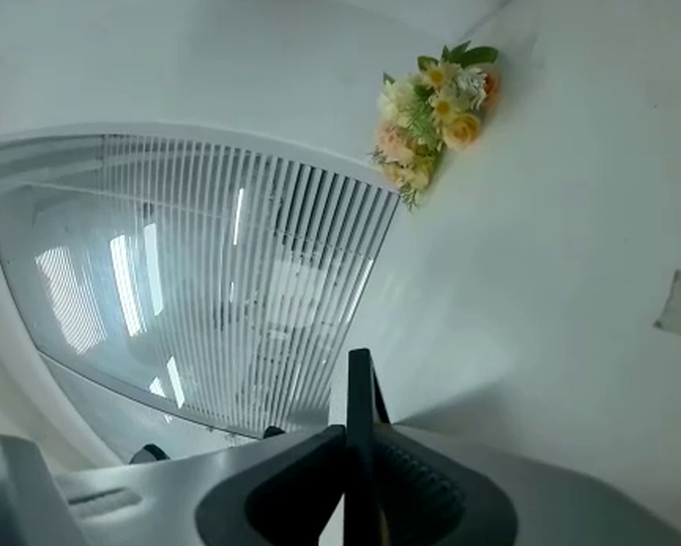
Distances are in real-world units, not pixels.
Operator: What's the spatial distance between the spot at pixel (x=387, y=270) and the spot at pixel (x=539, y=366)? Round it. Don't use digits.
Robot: Thirty-three centimetres
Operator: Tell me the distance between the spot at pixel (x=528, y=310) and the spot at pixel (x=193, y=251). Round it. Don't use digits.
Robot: Sixty-six centimetres
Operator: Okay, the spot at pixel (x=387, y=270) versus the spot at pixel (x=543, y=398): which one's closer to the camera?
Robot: The spot at pixel (x=543, y=398)
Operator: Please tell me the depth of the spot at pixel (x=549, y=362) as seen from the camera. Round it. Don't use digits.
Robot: Eight centimetres
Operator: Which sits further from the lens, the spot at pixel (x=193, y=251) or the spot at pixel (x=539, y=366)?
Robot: The spot at pixel (x=193, y=251)
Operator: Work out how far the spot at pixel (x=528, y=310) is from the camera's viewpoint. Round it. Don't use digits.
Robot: Ten centimetres
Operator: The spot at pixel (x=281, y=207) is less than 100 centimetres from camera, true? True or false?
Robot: True
